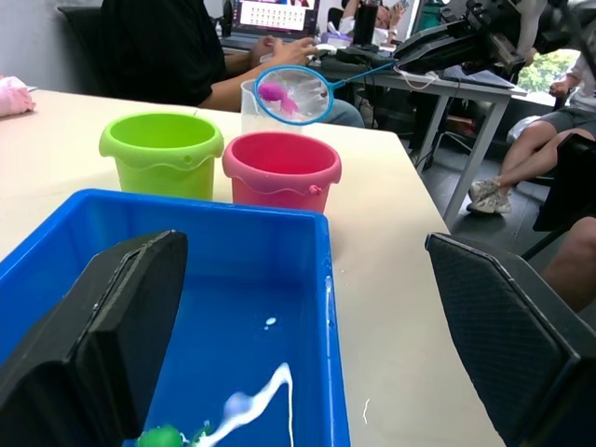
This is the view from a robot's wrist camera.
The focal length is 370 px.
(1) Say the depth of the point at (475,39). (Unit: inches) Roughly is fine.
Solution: 13
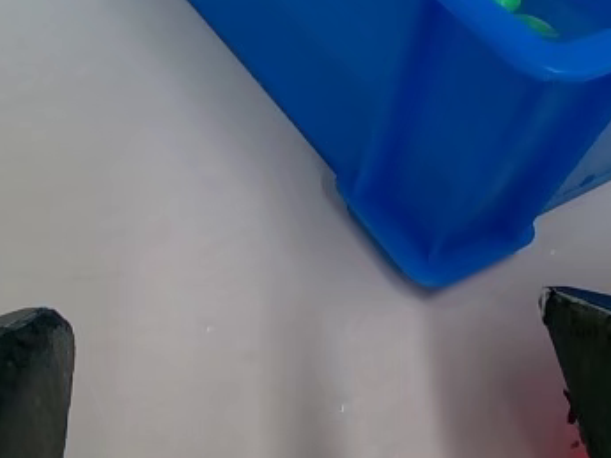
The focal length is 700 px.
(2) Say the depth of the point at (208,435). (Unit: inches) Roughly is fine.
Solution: 7
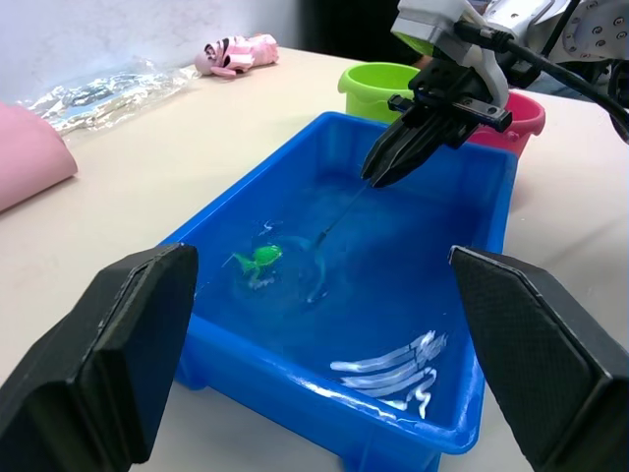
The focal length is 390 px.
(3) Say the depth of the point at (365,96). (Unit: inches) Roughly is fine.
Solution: 17
